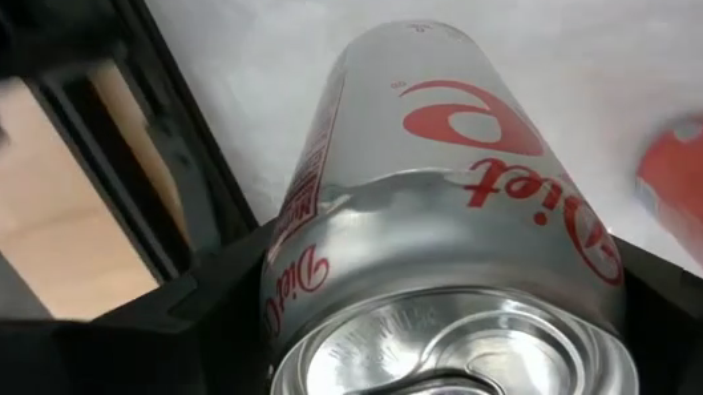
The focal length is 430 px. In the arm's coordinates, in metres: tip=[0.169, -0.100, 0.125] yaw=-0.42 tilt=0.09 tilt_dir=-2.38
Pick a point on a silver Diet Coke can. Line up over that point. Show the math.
Silver Diet Coke can: at (444, 270)
Spot straight below the gripper: (401, 90)
Error right in the image ≈ 0.001 m
Error up in the image ≈ 0.025 m (as if seen from straight overhead; perspective puts the point's pixel below the landing spot)
Image right, in the arm's axes = (cos(yaw), sin(yaw)) = (cos(-0.42), sin(-0.42)) = (0.913, -0.408)
Image up, in the arm's axes = (-sin(yaw), cos(yaw)) = (0.408, 0.913)
Move = error right × image right + error up × image up = 0.001 × (0.913, -0.408) + 0.025 × (0.408, 0.913) = (0.011, 0.022) m
Goal = tip + move = (0.169, -0.100) + (0.011, 0.022) = (0.180, -0.078) m
Distance to move = √(0.011² + 0.022²) = 0.025 m
Lined up to begin with (within 0.02 m)? 0.025 ≥ 0.02, so no
